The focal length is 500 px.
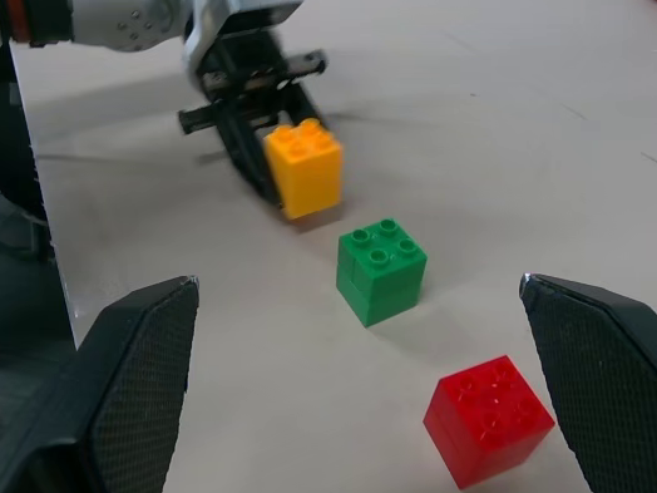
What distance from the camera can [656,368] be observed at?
0.066m

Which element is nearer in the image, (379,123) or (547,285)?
(547,285)

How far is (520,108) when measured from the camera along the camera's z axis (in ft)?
1.271

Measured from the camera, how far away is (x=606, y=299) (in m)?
0.079

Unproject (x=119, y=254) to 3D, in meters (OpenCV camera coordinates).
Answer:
(-0.115, 0.004, 0.270)

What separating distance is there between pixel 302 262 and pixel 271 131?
0.377 ft

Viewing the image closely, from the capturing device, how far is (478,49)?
46.2cm

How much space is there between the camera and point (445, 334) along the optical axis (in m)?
0.237

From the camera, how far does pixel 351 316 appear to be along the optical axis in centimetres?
24.4

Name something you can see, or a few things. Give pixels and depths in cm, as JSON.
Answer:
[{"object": "red cube", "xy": [490, 419], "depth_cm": 17.6}]

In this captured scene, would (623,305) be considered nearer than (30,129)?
Yes

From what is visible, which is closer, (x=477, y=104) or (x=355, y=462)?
(x=355, y=462)

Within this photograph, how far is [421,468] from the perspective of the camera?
0.192 m

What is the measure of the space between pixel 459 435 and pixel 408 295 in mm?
76

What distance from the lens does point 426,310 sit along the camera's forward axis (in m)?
0.247

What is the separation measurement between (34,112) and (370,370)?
32.6cm

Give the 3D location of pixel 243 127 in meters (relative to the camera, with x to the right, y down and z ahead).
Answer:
(-0.049, -0.069, 0.287)
